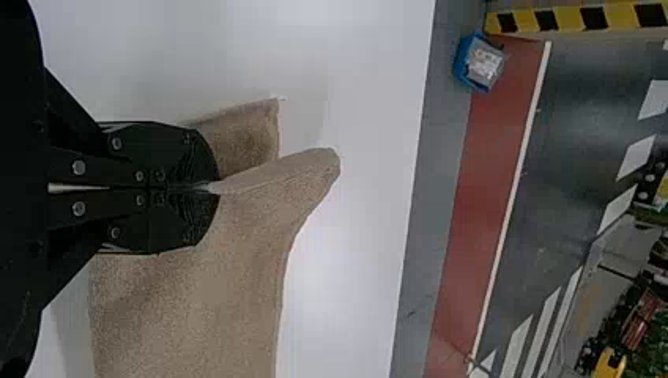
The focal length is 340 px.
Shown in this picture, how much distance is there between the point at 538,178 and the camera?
3.02 meters

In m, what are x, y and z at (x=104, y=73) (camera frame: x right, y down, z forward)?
(-0.145, -0.072, 0.213)

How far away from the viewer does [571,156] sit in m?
3.45

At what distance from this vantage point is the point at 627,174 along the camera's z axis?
18.277 feet

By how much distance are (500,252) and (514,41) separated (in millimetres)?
1727

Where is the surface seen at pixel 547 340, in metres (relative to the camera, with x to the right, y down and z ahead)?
(3.285, 2.364, 5.201)

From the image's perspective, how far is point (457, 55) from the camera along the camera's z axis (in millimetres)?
1733

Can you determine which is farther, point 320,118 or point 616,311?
point 616,311

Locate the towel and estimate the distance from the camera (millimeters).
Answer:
(189, 315), 285 millimeters

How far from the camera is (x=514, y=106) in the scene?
7.662 feet

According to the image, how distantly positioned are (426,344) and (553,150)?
207.1cm

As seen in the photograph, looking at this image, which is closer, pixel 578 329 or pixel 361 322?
pixel 361 322

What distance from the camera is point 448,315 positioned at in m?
2.65

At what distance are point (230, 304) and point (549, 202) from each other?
384.6 cm

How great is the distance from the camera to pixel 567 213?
3972 millimetres

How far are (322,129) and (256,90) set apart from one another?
80mm

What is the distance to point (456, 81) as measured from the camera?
1823 millimetres

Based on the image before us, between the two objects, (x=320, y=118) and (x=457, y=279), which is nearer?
(x=320, y=118)
